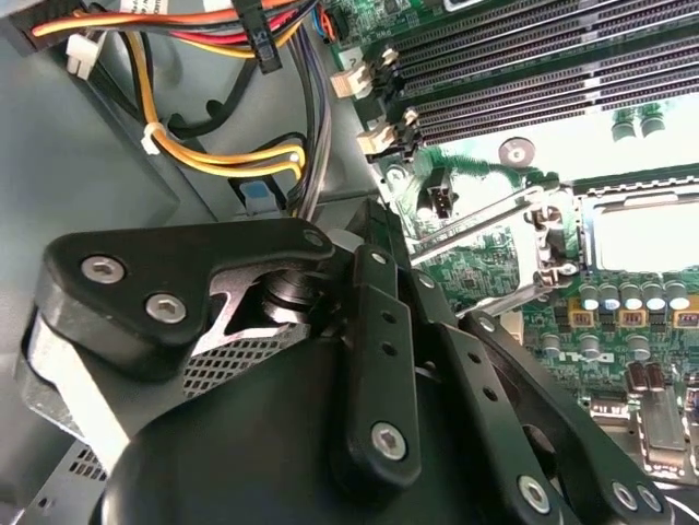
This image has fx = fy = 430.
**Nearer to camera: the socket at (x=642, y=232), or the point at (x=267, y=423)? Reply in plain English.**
Of the two, the socket at (x=642, y=232) and the point at (x=267, y=423), the one nearest the camera is the point at (x=267, y=423).

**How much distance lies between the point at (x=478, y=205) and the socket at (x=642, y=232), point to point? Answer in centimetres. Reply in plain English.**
distance from the point at (x=478, y=205) to the socket at (x=642, y=232) is roughly 5.5 cm

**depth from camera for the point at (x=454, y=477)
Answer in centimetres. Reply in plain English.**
The point at (x=454, y=477) is at a depth of 7.3 cm.

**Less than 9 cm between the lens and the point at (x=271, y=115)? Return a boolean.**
False

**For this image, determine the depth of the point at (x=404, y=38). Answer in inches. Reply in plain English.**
The point at (x=404, y=38) lies at roughly 4.9 in from the camera.

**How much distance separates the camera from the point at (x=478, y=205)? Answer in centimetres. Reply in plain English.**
In camera coordinates, the point at (x=478, y=205) has a depth of 16.5 cm.

